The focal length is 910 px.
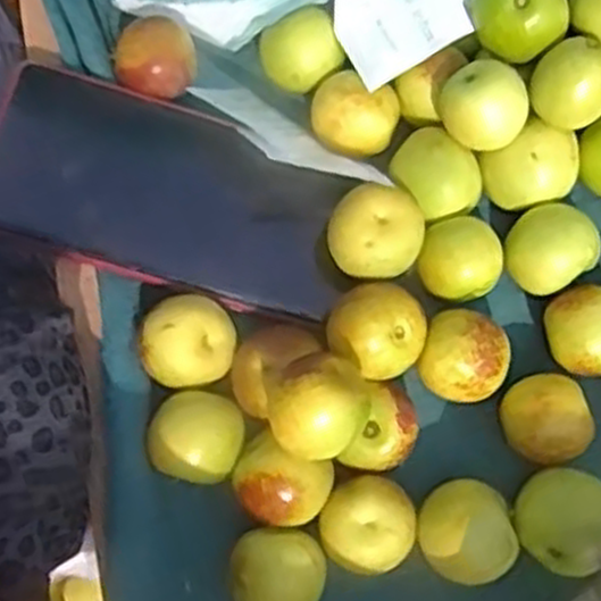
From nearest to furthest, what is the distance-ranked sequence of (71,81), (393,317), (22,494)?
(22,494), (393,317), (71,81)

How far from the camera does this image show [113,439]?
1.171 feet

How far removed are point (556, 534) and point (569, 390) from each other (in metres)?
0.055

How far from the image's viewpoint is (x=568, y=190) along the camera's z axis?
0.375 m

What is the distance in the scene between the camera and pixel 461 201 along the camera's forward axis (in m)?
0.370

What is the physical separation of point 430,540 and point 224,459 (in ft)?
0.276

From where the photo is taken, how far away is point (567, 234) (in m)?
0.358

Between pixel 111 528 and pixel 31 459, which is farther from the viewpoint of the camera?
pixel 111 528

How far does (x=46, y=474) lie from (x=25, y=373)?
1.33 inches

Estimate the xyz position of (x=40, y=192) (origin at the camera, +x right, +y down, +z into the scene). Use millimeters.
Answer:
(-105, -44, 372)

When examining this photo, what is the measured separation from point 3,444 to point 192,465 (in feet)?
0.270

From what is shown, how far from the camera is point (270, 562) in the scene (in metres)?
0.333

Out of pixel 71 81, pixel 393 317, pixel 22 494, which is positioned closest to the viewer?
pixel 22 494

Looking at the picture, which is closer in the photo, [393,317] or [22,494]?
[22,494]

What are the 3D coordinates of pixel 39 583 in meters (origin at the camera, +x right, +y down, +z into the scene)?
(-0.085, 0.092, 0.299)

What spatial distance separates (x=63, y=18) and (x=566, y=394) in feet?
0.858

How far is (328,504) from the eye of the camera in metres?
0.345

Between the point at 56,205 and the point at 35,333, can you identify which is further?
the point at 56,205

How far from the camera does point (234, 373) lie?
0.362 meters

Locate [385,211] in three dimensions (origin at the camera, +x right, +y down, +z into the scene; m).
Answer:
(0.033, -0.035, 0.353)

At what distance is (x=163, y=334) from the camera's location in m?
0.351

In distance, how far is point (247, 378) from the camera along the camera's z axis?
354mm

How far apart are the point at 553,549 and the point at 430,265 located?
0.120 m
